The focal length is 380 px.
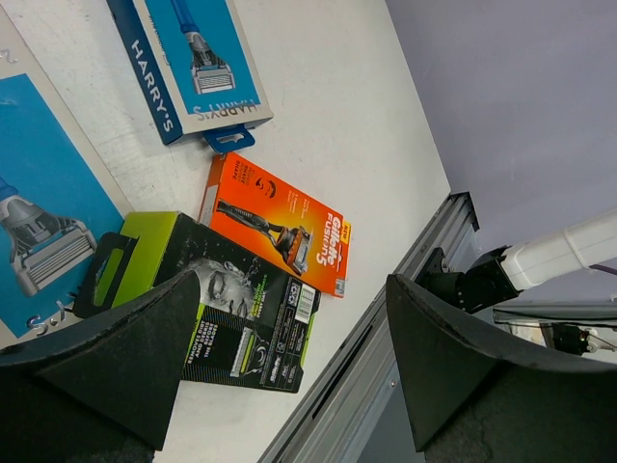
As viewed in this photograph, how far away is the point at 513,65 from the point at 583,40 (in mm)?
103

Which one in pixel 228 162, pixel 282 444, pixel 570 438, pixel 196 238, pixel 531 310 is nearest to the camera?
pixel 570 438

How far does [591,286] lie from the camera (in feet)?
2.62

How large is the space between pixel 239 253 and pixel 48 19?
0.22 meters

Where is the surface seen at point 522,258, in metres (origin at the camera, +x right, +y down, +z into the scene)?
(0.301, 0.032, 0.526)

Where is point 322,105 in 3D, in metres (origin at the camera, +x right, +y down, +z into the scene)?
(0.021, -0.174, 0.507)

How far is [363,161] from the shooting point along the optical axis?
1.857 ft

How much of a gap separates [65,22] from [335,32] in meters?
0.38

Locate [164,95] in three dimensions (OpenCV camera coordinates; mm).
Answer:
(-115, -114, 305)

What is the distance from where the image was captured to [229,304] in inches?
10.46

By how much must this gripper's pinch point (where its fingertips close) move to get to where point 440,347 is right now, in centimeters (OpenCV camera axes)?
(3.7, 0.9, -6.0)

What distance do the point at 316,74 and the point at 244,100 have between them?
185mm

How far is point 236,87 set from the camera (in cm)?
35.6

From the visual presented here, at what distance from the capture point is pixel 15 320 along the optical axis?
0.21 meters

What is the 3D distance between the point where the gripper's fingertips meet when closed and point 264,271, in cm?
14.9

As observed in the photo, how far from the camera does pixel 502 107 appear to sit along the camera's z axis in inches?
28.45

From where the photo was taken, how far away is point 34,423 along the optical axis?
0.06 meters

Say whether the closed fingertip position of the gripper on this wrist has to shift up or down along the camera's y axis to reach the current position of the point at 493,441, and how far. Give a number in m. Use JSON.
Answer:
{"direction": "down", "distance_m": 0.019}

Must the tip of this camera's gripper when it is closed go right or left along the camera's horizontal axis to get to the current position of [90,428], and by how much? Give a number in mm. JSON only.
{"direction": "left", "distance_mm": 39}

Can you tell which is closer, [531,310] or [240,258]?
[240,258]

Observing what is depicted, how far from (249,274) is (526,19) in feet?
2.22

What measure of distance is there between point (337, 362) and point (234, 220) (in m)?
0.23

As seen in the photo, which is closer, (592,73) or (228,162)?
(228,162)

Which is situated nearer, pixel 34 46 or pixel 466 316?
pixel 466 316

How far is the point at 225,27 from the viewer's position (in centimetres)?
35.5

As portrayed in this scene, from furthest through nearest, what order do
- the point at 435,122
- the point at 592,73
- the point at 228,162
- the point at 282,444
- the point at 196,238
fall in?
the point at 435,122
the point at 592,73
the point at 282,444
the point at 228,162
the point at 196,238

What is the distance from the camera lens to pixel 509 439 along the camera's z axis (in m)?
0.06
